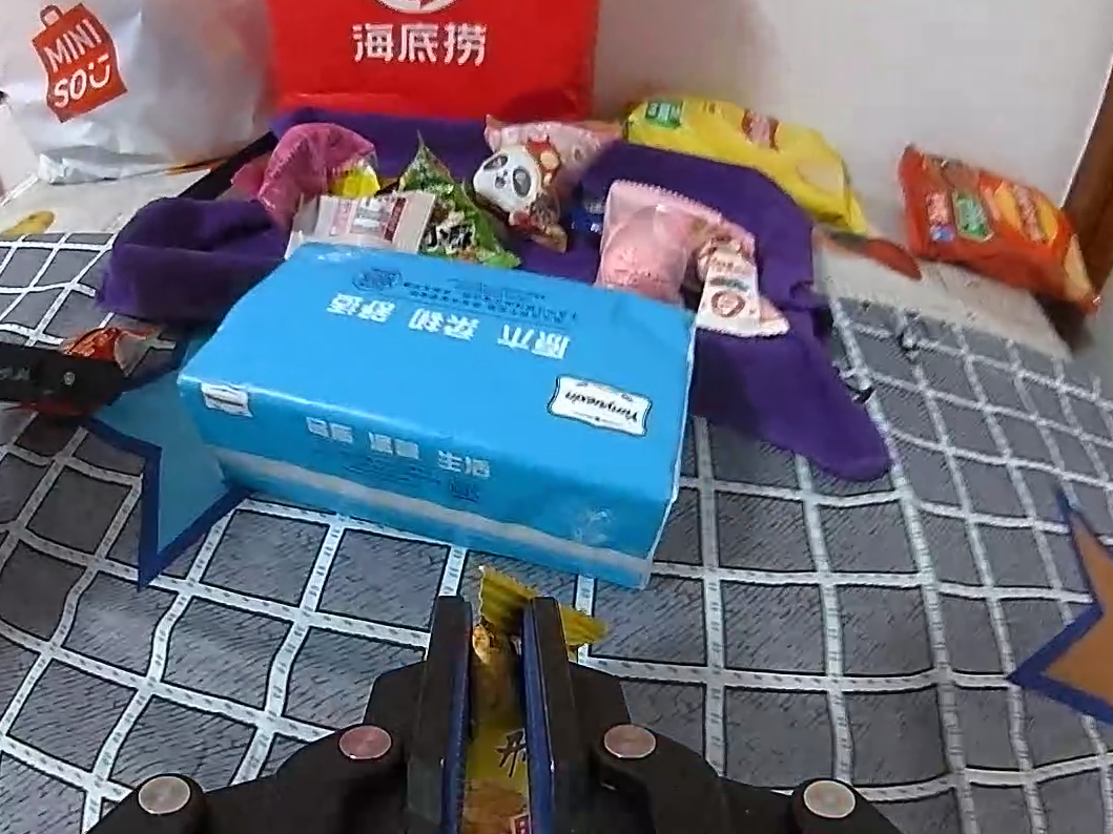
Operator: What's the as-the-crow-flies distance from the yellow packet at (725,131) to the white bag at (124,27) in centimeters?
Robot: 43.7
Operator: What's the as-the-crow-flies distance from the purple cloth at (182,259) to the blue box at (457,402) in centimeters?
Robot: 17.9
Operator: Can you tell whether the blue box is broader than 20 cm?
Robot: No
